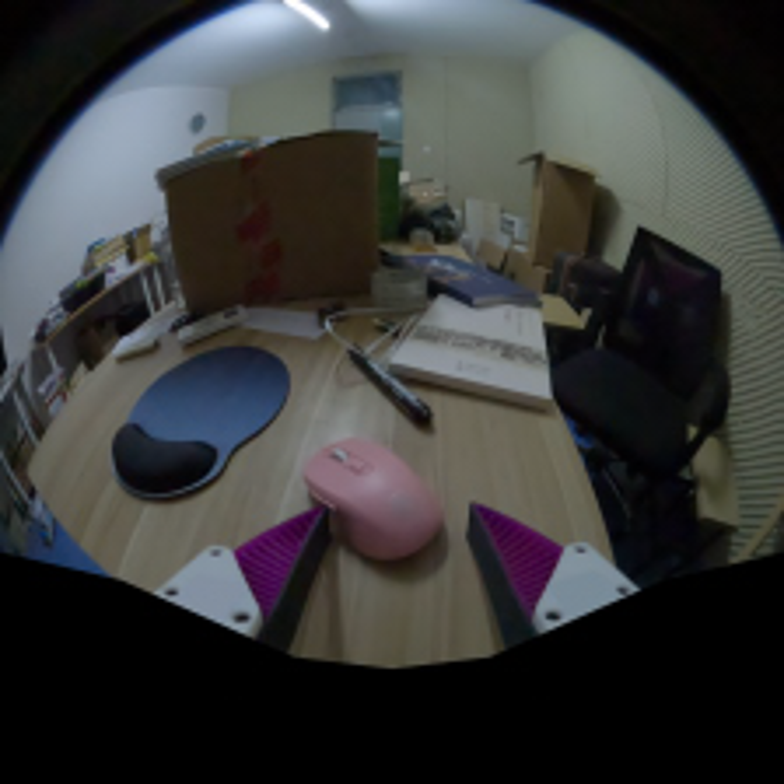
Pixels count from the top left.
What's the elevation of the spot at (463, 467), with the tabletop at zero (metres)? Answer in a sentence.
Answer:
Its height is 0.000 meters.
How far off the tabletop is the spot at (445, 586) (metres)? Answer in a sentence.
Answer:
It's 0.000 meters up.
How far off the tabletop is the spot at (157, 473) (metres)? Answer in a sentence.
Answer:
It's 0.019 meters up.
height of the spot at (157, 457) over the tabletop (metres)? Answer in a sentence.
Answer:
Its height is 0.024 meters.
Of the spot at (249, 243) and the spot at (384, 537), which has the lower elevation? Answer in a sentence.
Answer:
The spot at (384, 537) is lower.
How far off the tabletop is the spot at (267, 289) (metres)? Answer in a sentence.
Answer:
It's 0.029 meters up.
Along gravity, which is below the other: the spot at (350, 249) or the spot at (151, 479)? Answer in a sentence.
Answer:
It's the spot at (151, 479).
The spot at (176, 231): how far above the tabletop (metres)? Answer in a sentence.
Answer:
It's 0.191 meters up.
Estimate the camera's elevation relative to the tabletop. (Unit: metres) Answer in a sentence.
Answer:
The camera is at 0.194 meters.
